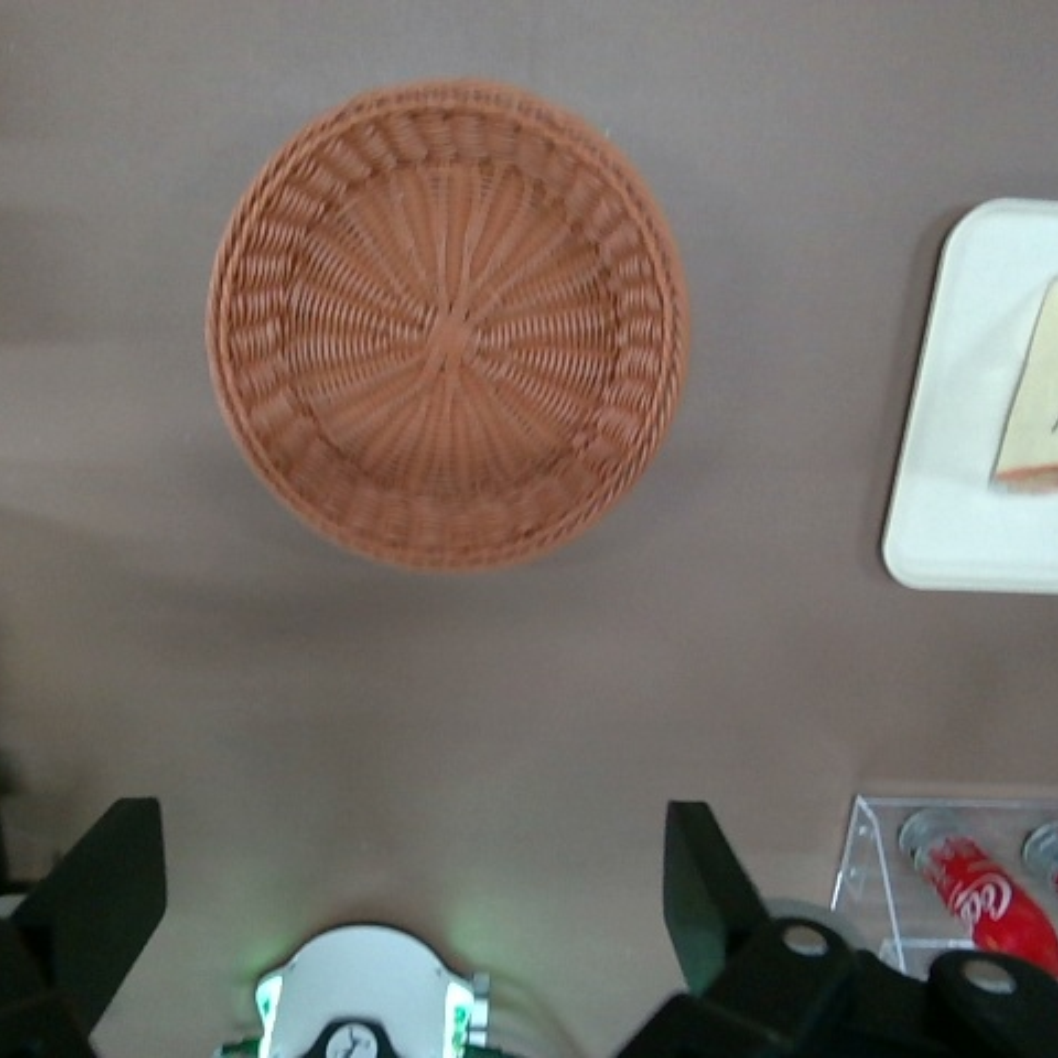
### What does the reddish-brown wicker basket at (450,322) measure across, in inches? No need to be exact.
About 11 in.

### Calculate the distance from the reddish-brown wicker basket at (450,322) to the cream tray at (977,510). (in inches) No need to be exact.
Somewhere around 16 in.

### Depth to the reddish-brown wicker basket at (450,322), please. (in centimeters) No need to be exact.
About 56 cm.

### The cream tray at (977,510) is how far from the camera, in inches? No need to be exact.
It's roughly 24 in from the lens.

